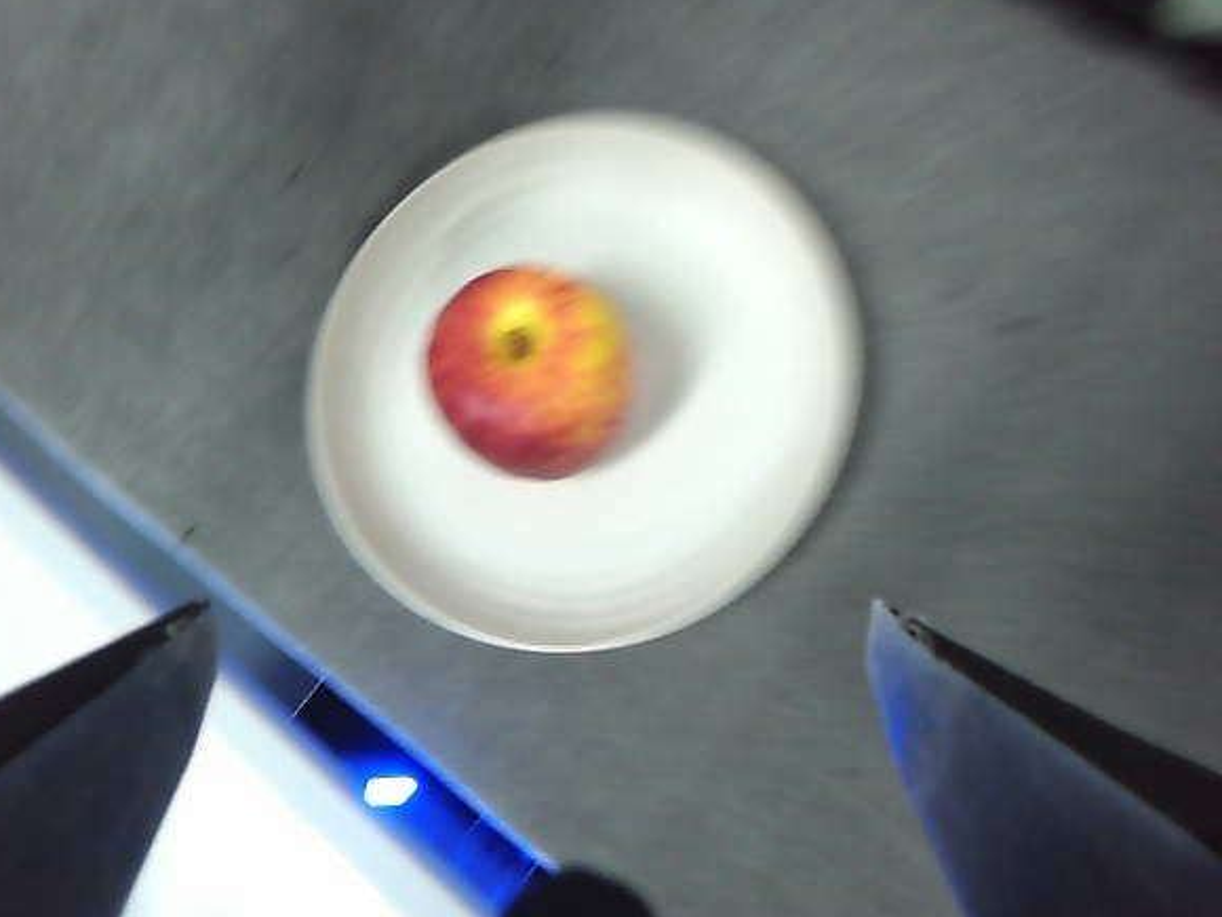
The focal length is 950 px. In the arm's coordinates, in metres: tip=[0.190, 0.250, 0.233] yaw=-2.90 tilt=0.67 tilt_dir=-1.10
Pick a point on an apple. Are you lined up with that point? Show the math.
Apple: pixel (529, 369)
Going straight down, the gripper lands at: (663, 681)
Offset right in the image ~ -0.036 m
Offset up in the image ~ 0.093 m
Image right, in the arm's axes = (cos(yaw), sin(yaw)) = (cos(-2.90), sin(-2.90)) = (-0.971, -0.239)
Image up, in the arm's axes = (-sin(yaw), cos(yaw)) = (0.239, -0.971)
Move = offset right * image right + offset up * image up = -0.036 * (-0.971, -0.239) + 0.093 * (0.239, -0.971) = (0.057, -0.082) m
New position = tip + move = (0.190, 0.250) + (0.057, -0.082) = (0.247, 0.168) m
Distance to move = sqrt(0.057**2 + (-0.082)**2) = 0.100 m
Lined up (within 0.02 m)? 0.100 >= 0.02, so no
